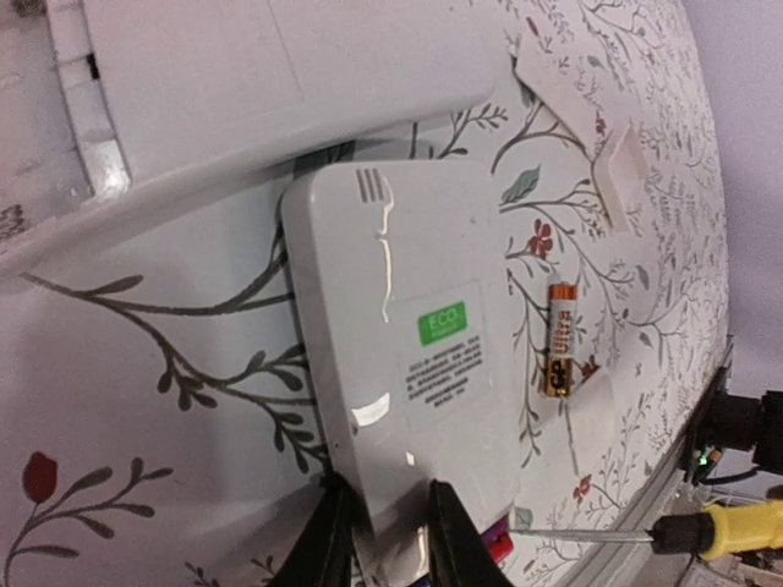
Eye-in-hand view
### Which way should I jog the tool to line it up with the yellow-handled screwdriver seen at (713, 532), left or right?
Right

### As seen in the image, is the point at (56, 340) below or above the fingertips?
Above

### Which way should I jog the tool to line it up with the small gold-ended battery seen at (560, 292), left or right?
Right

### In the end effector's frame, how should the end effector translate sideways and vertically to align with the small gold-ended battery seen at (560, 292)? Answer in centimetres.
6.3cm right and 2.3cm up

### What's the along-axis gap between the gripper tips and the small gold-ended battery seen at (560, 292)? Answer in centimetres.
6.9cm

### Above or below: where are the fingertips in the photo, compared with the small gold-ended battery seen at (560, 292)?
Below

